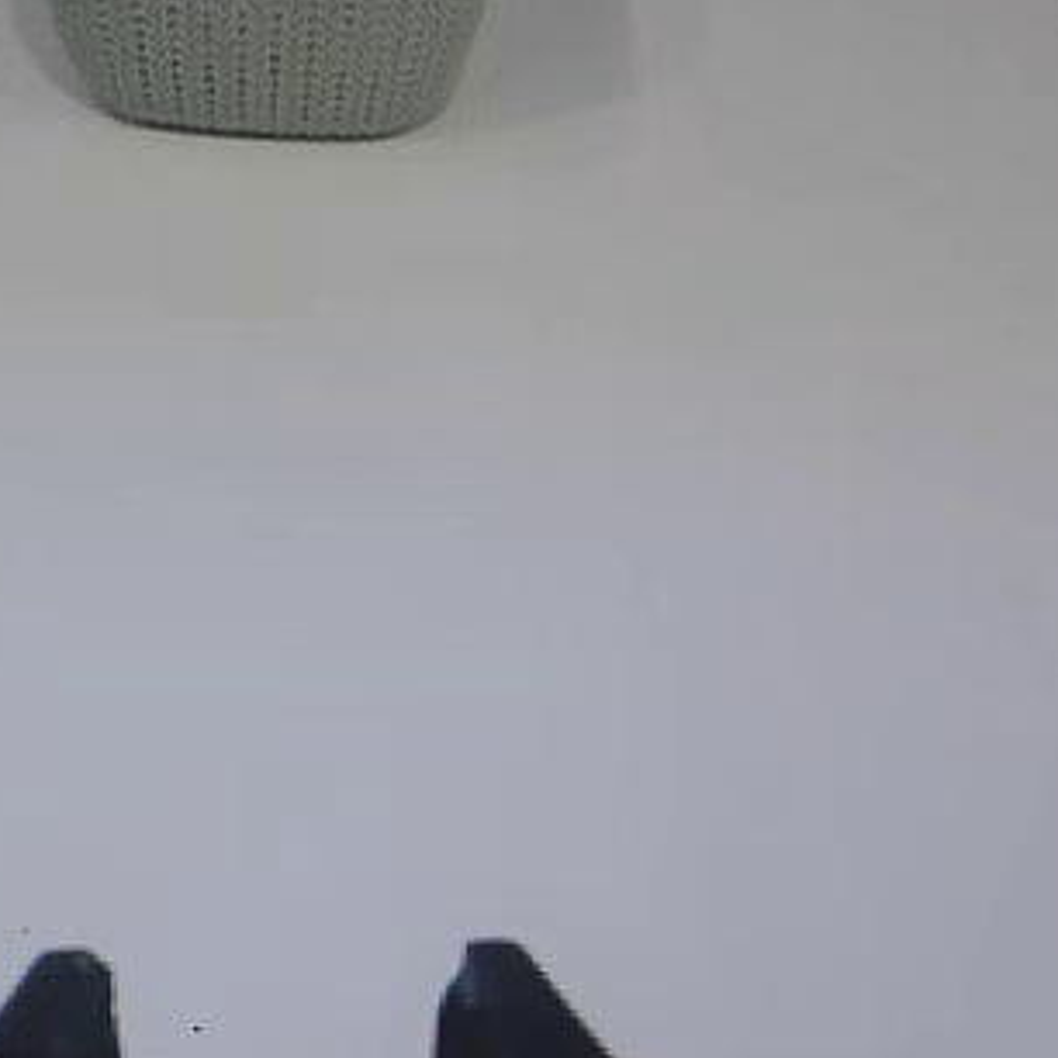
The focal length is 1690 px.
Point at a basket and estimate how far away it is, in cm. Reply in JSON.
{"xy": [330, 32], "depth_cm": 50.8}
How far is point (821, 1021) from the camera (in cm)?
35.9
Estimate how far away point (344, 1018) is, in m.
0.356
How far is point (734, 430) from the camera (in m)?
0.469
